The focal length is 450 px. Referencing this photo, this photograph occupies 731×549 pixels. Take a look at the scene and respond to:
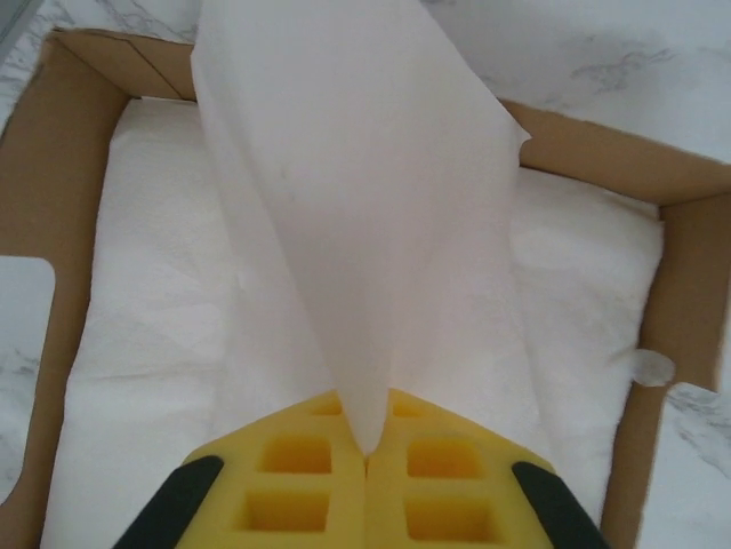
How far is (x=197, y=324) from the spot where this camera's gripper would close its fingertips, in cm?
8.7

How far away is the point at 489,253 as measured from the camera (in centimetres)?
12.6

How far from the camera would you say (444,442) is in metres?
0.069

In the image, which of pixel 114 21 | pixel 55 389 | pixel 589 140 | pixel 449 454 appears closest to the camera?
pixel 449 454

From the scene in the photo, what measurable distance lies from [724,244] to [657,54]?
0.311 ft

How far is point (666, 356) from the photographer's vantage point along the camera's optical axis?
0.505 feet

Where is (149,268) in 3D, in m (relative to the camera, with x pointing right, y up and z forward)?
(-0.075, 0.002, 0.156)

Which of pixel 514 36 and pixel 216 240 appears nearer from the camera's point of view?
pixel 216 240

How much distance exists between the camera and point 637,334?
16.5 cm

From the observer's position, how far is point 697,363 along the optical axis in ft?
0.461

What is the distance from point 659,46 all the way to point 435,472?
20.1cm

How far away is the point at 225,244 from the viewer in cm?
15.7

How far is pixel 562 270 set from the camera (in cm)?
16.3

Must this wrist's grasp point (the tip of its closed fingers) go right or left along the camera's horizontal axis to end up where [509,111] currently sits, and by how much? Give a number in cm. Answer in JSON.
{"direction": "right", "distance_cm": 4.0}

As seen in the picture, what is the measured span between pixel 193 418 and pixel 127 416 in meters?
0.023

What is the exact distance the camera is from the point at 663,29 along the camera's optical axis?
18.3 centimetres

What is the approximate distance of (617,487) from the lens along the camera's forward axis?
164 millimetres

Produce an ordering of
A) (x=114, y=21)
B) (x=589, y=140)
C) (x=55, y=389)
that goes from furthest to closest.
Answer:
(x=114, y=21), (x=55, y=389), (x=589, y=140)

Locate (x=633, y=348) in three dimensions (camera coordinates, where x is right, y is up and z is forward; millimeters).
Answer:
(100, -28, 164)

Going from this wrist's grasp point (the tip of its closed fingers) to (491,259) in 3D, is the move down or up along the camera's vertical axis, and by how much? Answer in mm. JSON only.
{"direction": "up", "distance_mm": 34}

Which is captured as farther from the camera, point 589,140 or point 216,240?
point 216,240

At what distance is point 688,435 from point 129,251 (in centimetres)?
22.9

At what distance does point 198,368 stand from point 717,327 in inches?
6.63

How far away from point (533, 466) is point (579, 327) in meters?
0.116

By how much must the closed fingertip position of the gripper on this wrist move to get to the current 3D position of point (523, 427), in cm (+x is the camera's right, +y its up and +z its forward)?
(4.8, -1.7, 4.1)

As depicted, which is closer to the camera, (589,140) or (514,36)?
(589,140)

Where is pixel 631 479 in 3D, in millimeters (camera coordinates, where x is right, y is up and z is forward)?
(97, -75, 161)
